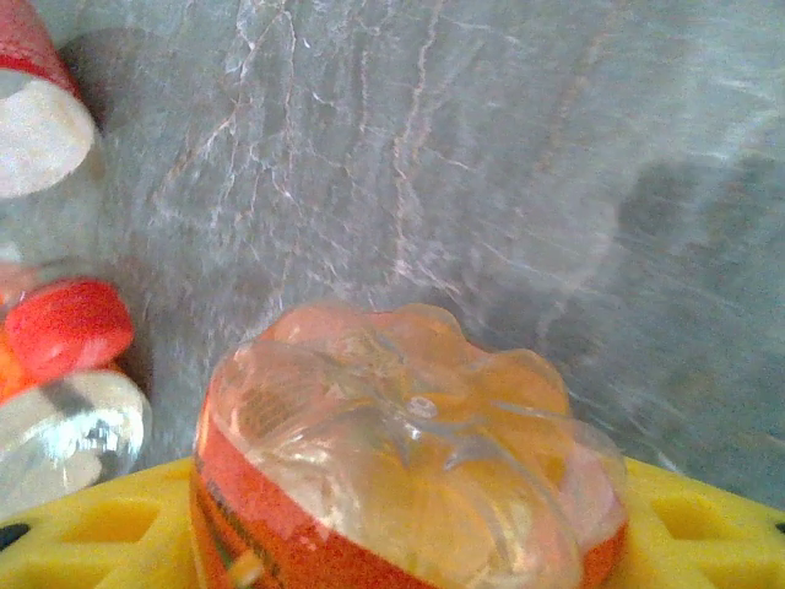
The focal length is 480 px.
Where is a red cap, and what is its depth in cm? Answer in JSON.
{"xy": [71, 325], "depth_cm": 13.2}
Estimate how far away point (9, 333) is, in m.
0.134
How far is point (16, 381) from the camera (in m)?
0.139
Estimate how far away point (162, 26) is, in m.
0.154
